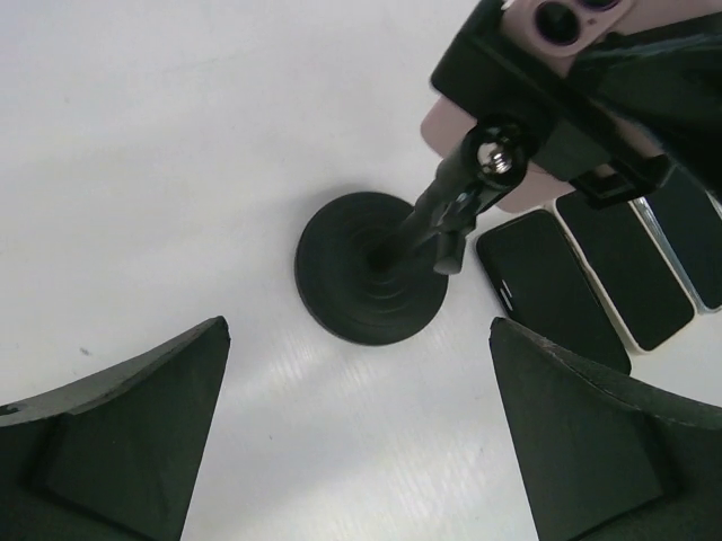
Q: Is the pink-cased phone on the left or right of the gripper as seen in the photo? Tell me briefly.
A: Looks like right.
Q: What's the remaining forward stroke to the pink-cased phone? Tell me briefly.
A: That'd be 11 cm.
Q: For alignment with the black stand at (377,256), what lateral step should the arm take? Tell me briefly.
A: Estimate: 1 cm right.
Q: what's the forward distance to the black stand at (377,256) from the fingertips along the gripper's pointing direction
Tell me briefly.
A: Looks like 12 cm.
